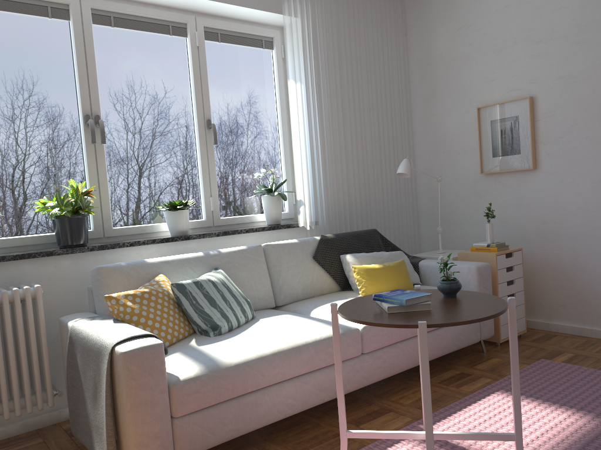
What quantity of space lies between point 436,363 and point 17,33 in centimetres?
317

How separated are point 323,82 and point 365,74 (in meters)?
0.46

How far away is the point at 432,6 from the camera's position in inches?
172

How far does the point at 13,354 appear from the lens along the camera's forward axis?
2.50 m

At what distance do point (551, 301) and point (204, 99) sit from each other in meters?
2.89

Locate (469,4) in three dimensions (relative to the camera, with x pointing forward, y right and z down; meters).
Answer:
(4.09, 1.33, -1.81)

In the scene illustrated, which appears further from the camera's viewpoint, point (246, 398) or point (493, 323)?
point (493, 323)

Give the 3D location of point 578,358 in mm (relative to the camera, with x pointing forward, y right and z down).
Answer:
(3201, 1710, 765)

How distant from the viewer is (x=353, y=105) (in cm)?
408

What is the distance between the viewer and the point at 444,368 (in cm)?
321

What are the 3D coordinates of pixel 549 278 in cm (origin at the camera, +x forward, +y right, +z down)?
(381, 182, 33)

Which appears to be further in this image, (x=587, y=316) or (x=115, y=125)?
(x=587, y=316)

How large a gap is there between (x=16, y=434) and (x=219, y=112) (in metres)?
2.35

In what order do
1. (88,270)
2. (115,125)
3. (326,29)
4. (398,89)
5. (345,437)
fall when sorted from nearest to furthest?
(345,437) → (88,270) → (115,125) → (326,29) → (398,89)

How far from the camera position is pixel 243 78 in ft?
12.6

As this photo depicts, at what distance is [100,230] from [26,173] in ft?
1.69

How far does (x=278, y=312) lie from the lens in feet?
10.00

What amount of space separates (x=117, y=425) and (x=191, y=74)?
2401 millimetres

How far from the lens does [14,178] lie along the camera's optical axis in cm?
293

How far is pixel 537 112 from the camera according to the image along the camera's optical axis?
148 inches

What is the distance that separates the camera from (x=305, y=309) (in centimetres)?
312

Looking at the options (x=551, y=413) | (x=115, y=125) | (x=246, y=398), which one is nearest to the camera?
(x=246, y=398)

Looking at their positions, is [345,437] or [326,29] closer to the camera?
[345,437]
